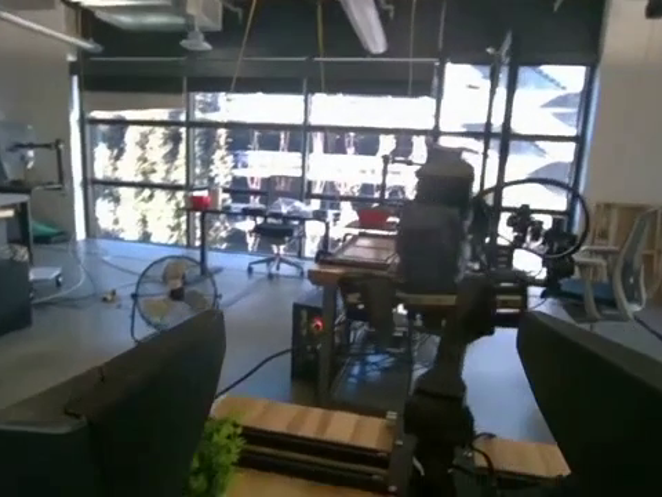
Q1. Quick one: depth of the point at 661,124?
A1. 369.7 cm.

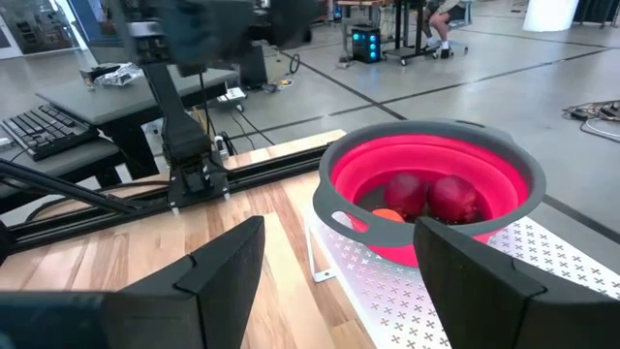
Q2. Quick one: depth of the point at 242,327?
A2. 8.6 cm.

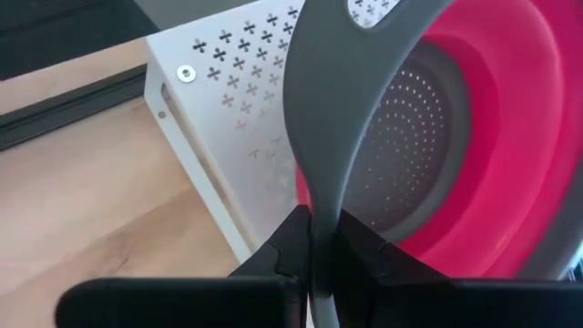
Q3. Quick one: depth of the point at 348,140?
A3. 8.2 cm.

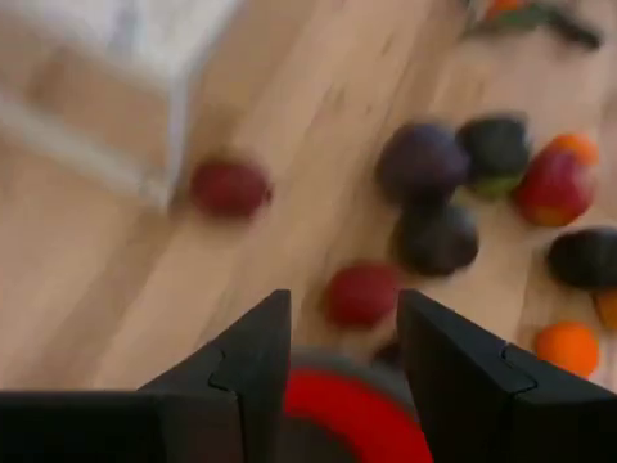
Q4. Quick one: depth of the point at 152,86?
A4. 27.8 cm.

